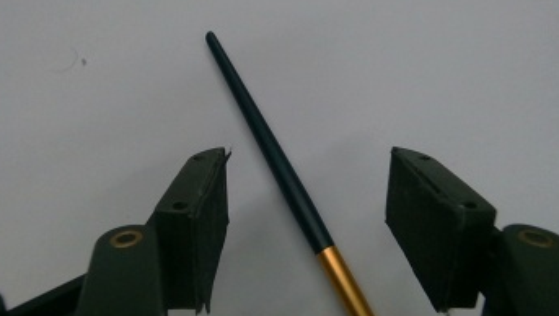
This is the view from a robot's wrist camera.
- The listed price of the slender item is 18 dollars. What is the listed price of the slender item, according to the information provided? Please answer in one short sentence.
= The listed price of the slender item is 18 dollars.
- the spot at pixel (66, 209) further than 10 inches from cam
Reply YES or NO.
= NO
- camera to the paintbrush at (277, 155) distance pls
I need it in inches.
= 5.3
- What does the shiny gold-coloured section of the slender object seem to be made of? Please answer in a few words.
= Gold-coloured metal
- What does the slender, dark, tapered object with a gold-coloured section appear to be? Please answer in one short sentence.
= It appears to be a paintbrush.
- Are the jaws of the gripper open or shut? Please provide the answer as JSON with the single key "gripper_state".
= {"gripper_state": "open"}
